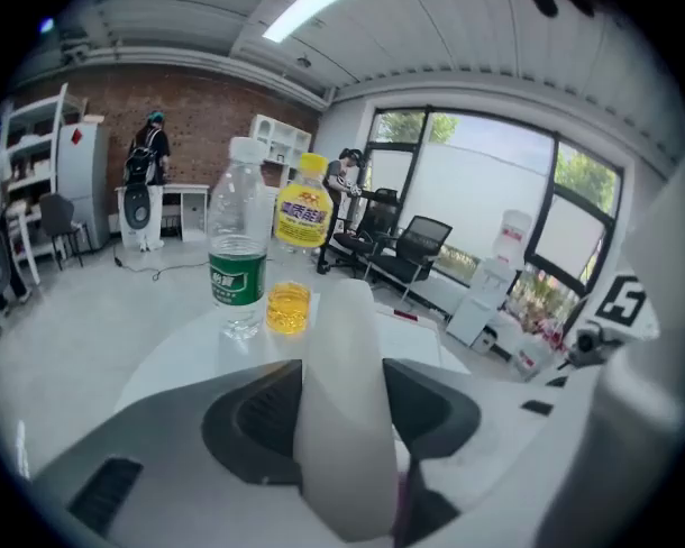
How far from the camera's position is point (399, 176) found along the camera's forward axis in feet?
7.604

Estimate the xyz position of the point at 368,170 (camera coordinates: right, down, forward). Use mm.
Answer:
(459, -1804, 2650)

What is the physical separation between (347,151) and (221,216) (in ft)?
7.041

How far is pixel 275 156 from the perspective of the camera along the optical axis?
8.094 ft

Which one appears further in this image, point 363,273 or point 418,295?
point 363,273

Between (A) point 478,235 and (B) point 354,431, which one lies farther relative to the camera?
(A) point 478,235

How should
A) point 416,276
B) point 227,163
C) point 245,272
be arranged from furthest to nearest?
point 227,163 > point 416,276 > point 245,272

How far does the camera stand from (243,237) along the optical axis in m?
0.150

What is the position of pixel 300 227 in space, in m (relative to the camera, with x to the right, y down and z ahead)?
(-0.045, -0.050, 0.174)

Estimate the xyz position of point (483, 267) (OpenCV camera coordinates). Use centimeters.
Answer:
(128.3, -6.1, 128.3)

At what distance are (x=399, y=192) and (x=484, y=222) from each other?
127.4cm

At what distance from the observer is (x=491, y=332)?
54.27 inches

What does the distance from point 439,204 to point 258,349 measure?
253.2 centimetres

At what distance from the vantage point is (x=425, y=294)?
1956mm

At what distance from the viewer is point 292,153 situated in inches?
100.75

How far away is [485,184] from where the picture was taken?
1.572 meters

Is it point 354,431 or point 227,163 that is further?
point 227,163

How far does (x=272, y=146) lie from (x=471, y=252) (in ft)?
11.095

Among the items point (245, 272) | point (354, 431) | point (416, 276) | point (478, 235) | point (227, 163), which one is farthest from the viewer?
point (227, 163)

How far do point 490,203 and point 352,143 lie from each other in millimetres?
2207

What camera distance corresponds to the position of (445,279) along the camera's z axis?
6.208ft

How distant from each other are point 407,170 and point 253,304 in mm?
2794

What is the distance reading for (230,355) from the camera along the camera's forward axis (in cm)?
17.7
